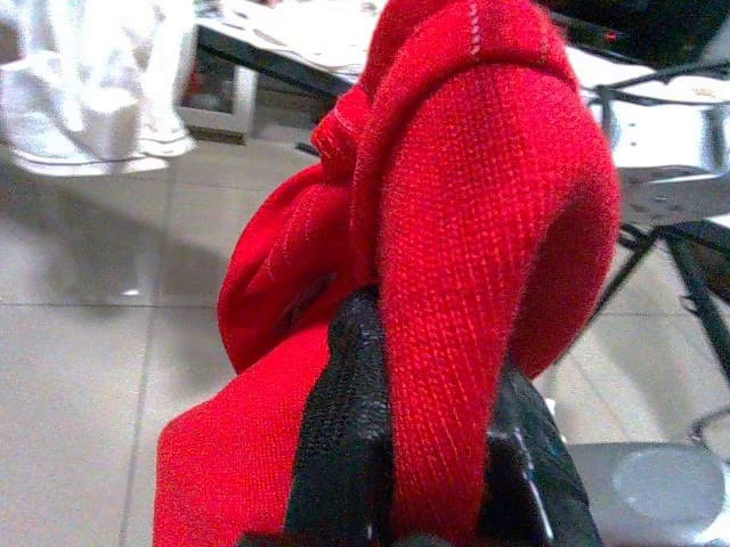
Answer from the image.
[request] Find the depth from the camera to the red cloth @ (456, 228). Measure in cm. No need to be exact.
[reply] 6
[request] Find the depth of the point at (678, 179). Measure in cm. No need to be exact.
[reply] 23
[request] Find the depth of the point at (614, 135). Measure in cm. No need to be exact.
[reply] 23
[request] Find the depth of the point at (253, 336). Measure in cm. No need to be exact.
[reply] 16
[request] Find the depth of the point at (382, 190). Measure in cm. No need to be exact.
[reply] 7
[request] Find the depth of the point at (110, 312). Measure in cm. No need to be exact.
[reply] 98
